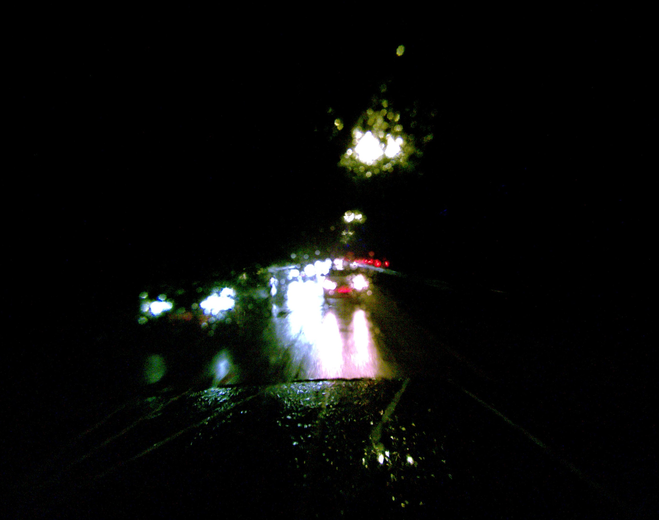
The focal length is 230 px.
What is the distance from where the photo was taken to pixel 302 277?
1960 cm

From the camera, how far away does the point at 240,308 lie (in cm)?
581

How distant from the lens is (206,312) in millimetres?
5019

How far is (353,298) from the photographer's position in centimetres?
884

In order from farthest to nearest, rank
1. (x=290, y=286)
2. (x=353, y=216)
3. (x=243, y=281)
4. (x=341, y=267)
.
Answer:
(x=353, y=216) → (x=290, y=286) → (x=341, y=267) → (x=243, y=281)

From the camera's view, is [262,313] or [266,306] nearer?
[262,313]

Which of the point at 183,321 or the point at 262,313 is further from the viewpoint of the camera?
the point at 262,313

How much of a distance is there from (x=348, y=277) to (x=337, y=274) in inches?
26.7

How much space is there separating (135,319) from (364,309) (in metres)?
7.68

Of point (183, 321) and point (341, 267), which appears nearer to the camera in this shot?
point (183, 321)

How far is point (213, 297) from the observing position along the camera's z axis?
5172 mm

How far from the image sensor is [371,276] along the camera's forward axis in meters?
19.7

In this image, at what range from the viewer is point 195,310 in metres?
4.98

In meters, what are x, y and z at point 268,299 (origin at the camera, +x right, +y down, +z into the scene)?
(-2.25, 1.34, 8.35)

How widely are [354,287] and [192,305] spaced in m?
5.54

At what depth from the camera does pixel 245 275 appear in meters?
7.04

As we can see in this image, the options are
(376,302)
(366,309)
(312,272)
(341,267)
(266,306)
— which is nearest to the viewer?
(366,309)

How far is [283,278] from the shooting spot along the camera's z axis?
76.4ft

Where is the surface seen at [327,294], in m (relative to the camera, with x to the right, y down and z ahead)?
(-0.13, 1.22, 8.80)

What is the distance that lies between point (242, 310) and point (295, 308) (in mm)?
2519

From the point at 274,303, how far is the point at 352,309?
3391 mm

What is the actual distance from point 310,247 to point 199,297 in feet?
216

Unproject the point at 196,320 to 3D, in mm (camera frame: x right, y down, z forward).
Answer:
(-2859, 1219, 4920)
